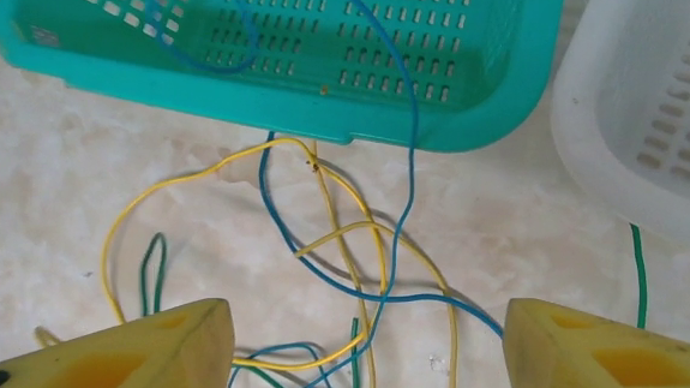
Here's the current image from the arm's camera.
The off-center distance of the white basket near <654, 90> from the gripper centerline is 0.15 m to the right.
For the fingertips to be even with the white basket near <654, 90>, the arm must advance 0.16 m.
